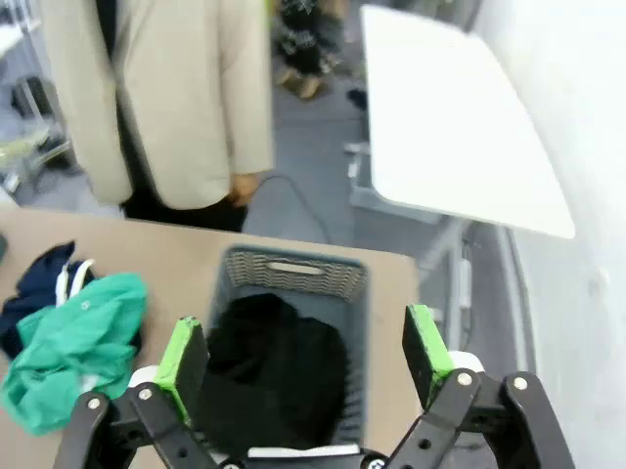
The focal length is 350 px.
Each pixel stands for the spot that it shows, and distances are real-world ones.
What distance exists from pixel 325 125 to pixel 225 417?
2.11m

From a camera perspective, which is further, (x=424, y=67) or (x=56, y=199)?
(x=56, y=199)

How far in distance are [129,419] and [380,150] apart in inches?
33.27

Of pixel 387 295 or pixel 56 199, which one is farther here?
pixel 56 199

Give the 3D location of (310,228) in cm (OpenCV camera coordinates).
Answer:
(-1.2, -6.8, 178.7)

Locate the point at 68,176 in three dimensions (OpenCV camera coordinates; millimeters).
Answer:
(-1507, -404, 1814)

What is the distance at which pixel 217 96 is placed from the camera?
65.3 centimetres

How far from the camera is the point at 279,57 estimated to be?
259.8 cm

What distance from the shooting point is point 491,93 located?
1.10 meters

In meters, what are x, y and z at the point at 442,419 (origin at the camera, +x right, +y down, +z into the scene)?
(0.032, 0.044, 0.076)

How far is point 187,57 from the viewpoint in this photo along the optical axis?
21.95 inches

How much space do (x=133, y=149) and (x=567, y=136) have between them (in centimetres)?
177.8

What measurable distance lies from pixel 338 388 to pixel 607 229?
51.69 inches

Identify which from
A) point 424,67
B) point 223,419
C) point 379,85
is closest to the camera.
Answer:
point 223,419

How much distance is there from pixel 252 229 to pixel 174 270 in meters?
1.13

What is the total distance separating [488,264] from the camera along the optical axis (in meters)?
1.80

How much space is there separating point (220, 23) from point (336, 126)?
1.75 m

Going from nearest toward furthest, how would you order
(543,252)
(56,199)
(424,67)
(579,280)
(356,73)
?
(424,67)
(579,280)
(543,252)
(56,199)
(356,73)

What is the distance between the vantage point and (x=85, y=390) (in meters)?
0.39

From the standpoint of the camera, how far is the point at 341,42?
2.94 meters

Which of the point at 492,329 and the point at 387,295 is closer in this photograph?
the point at 387,295

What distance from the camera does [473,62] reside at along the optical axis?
48.27 inches

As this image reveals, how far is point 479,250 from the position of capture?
1.84 metres
